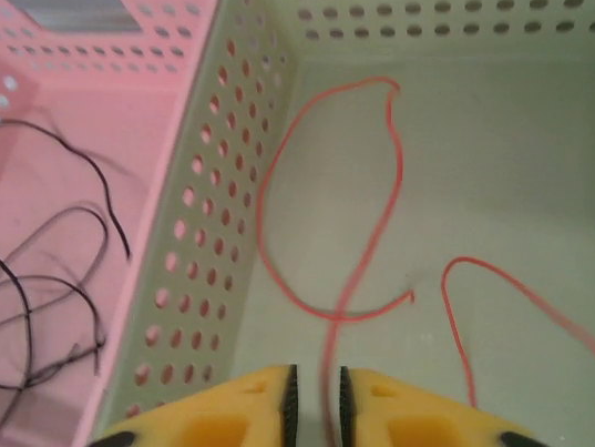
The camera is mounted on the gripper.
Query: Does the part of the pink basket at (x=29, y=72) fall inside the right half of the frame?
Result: No
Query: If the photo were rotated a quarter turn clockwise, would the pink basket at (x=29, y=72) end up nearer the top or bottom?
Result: Top
